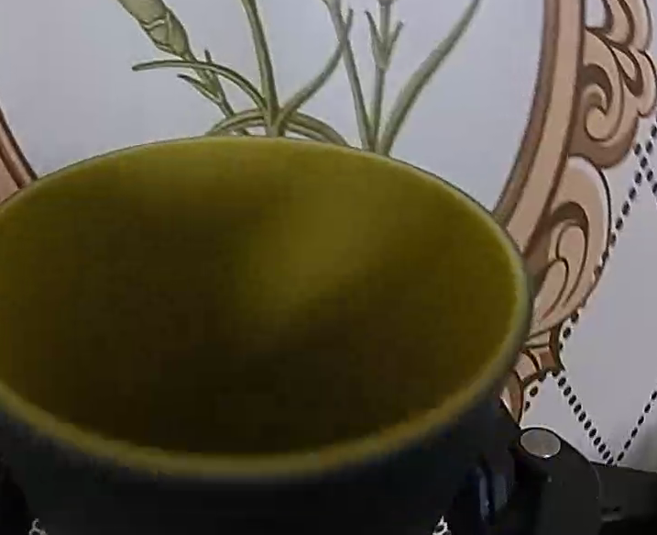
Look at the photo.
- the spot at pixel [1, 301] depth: 2.6 inches
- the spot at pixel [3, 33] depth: 4.0 inches
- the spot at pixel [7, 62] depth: 4.1 inches
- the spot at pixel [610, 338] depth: 6.3 inches
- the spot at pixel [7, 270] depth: 2.6 inches
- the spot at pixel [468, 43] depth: 4.9 inches
